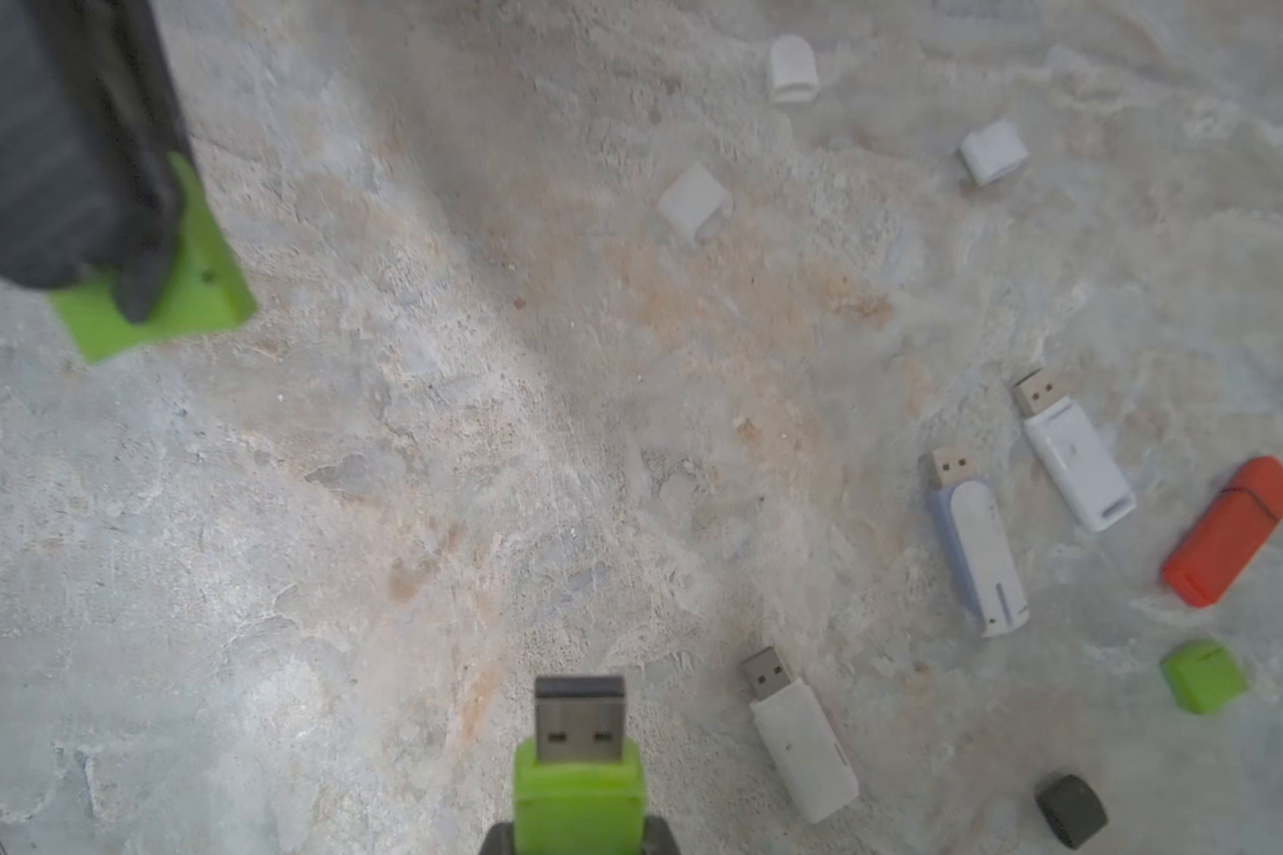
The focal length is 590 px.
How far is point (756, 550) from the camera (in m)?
0.199
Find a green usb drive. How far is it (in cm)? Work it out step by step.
Location: (577, 782)
Opposite edges: (514, 813), (644, 813)
Size in pixels = 644 - 514 = 130 px
Physical size ≈ 1.8 cm
Depth = focal length * physical size / size in pixels = 590 * 1.8 / 130 = 8.2 cm
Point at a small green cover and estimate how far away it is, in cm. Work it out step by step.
Location: (1200, 669)
Opposite edges: (1173, 690), (1233, 660)
Size in pixels = sqrt((1233 - 1173)^2 + (690 - 660)^2) = 67 px
Physical size ≈ 2.2 cm
Depth = focal length * physical size / size in pixels = 590 * 2.2 / 67 = 19.4 cm
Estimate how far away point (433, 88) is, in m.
0.209
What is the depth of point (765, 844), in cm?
18.8
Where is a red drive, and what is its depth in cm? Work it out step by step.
Location: (1258, 498)
Opposite edges: (1207, 511), (1257, 551)
Size in pixels = sqrt((1257 - 1207)^2 + (551 - 511)^2) = 64 px
Physical size ≈ 2.1 cm
Depth = focal length * physical size / size in pixels = 590 * 2.1 / 64 = 19.4 cm
